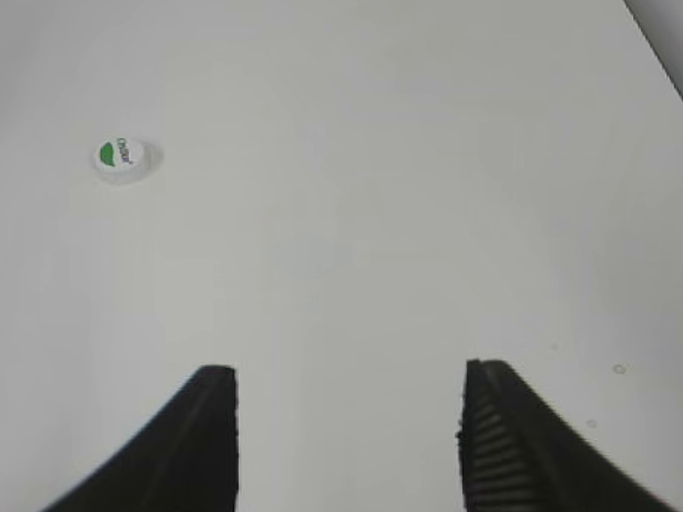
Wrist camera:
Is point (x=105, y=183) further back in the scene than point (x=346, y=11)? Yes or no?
No.

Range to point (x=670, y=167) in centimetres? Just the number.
46

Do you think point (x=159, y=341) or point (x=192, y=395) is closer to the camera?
point (x=192, y=395)

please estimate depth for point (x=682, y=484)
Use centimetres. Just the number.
34

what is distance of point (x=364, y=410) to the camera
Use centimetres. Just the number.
36

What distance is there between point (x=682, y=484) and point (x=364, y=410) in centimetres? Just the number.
15

